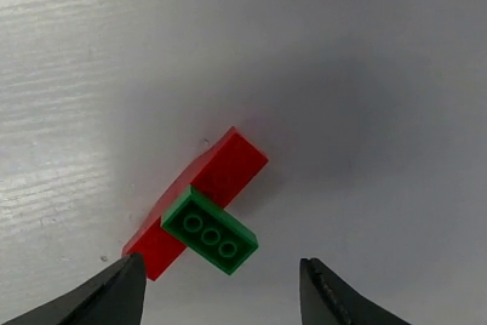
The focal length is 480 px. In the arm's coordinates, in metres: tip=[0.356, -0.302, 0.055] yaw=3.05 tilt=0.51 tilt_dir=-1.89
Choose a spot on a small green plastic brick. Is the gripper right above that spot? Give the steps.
Small green plastic brick: pixel (194, 218)
Spot straight below the gripper: (216, 238)
Gap right in the image ≈ -0.007 m
Gap up in the image ≈ 0.005 m
Image right, in the arm's axes = (cos(yaw), sin(yaw)) = (cos(3.05), sin(3.05)) = (-0.996, 0.091)
Image up, in the arm's axes = (-sin(yaw), cos(yaw)) = (-0.091, -0.996)
Move = gap right × image right + gap up × image up = -0.007 × (-0.996, 0.091) + 0.005 × (-0.091, -0.996) = (0.007, -0.006) m
Target = tip + move = (0.356, -0.302) + (0.007, -0.006) = (0.363, -0.308) m
Length of the move = √(0.007² + (-0.006)²) = 0.009 m
Lined up (within 0.02 m)? 0.009 < 0.02, so yes
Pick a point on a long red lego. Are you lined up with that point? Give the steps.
Long red lego: pixel (229, 166)
Spot straight below the gripper: (216, 238)
Gap right in the image ≈ 0.006 m
Gap up in the image ≈ 0.023 m
Image right, in the arm's axes = (cos(yaw), sin(yaw)) = (cos(3.05), sin(3.05)) = (-0.996, 0.091)
Image up, in the arm's axes = (-sin(yaw), cos(yaw)) = (-0.091, -0.996)
Move = gap right × image right + gap up × image up = 0.006 × (-0.996, 0.091) + 0.023 × (-0.091, -0.996) = (-0.008, -0.022) m
Target = tip + move = (0.356, -0.302) + (-0.008, -0.022) = (0.348, -0.324) m
Length of the move = √((-0.008)² + (-0.022)²) = 0.023 m
Lined up (within 0.02 m)? 0.023 ≥ 0.02, so no
